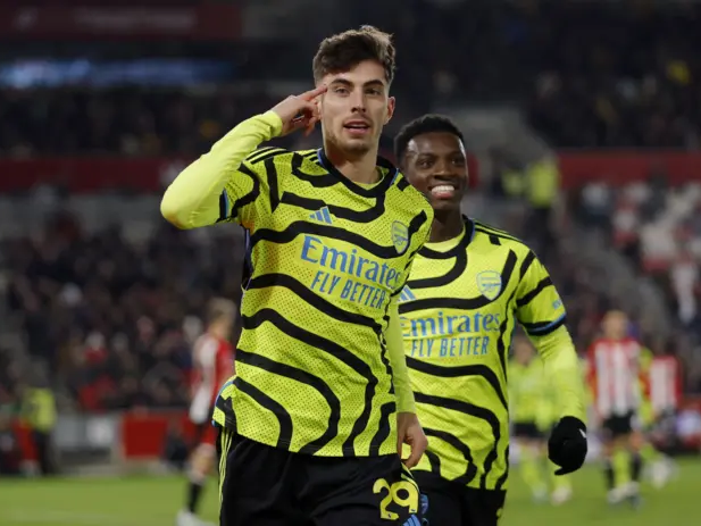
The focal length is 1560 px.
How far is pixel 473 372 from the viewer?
710cm

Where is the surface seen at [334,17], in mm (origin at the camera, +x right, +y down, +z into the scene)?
(-359, -5536, 35251)

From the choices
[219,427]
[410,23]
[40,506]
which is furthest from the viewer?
[410,23]

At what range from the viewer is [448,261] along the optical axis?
7370mm

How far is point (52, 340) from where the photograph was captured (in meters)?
28.5

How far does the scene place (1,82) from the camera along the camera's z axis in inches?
1343

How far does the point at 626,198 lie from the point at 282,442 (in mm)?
29507

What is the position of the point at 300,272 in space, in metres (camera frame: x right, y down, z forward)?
(-0.17, 0.03, 5.33)

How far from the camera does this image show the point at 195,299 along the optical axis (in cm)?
2951

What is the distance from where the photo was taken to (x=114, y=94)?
34.5 m

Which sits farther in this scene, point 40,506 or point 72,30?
point 72,30

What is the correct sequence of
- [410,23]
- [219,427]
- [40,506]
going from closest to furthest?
[219,427] → [40,506] → [410,23]

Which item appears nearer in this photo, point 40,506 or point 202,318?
point 40,506

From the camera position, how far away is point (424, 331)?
283 inches

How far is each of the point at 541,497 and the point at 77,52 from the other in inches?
739

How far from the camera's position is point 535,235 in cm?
3240

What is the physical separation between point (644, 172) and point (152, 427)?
533 inches

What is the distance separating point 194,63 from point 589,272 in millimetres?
10268

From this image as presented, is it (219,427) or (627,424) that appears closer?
(219,427)

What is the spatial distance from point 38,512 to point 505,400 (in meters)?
11.4

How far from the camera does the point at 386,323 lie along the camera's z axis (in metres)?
5.63

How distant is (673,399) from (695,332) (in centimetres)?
365

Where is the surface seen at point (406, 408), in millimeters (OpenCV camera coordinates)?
(206, 538, 5785)
